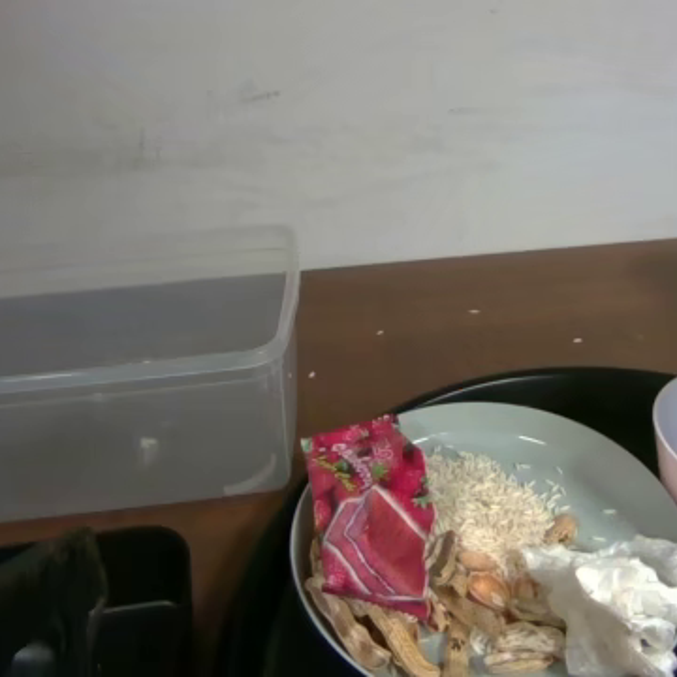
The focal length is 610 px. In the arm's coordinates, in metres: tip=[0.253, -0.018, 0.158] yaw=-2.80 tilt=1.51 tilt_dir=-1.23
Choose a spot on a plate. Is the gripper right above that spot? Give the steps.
Plate: pixel (629, 471)
Spot straight below the gripper: below the picture
Error right in the picture ≈ 0.117 m
Error up in the picture ≈ 0.186 m
Picture right, in the arm's axes = (cos(yaw), sin(yaw)) = (cos(-2.80), sin(-2.80)) = (-0.942, -0.335)
Picture up, in the arm's axes = (-sin(yaw), cos(yaw)) = (0.335, -0.942)
Move = error right × picture right + error up × picture up = 0.117 × (-0.942, -0.335) + 0.186 × (0.335, -0.942) = (-0.048, -0.214) m
Goal = tip + move = (0.253, -0.018) + (-0.048, -0.214) = (0.205, -0.232) m
Length of the move = √((-0.048)² + (-0.214)²) = 0.219 m
Lined up (within 0.02 m)? 0.219 ≥ 0.02, so no
